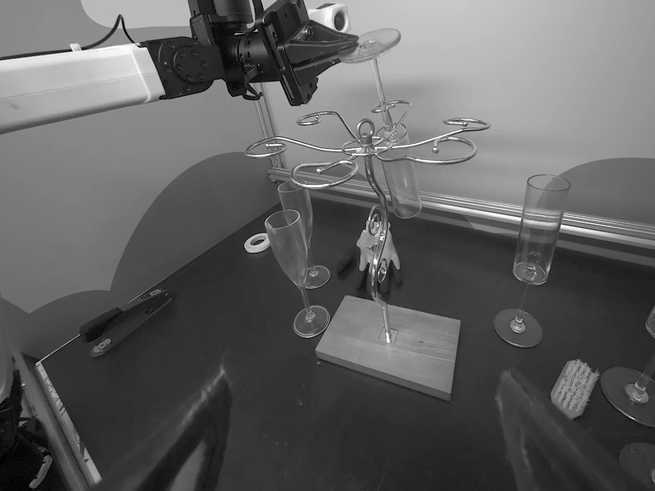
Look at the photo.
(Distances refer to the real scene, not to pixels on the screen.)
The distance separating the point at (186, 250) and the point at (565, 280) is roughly 0.918m.
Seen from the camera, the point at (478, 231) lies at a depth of 0.667m.
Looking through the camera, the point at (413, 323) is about 0.488m away.
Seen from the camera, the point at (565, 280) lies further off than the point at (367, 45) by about 0.196m.
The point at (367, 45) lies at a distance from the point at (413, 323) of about 0.391m.
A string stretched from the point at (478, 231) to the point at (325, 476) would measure 0.549m.
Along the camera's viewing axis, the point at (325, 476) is 0.378m out.
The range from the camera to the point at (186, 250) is 0.877m.
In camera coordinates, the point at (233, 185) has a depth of 0.942m.
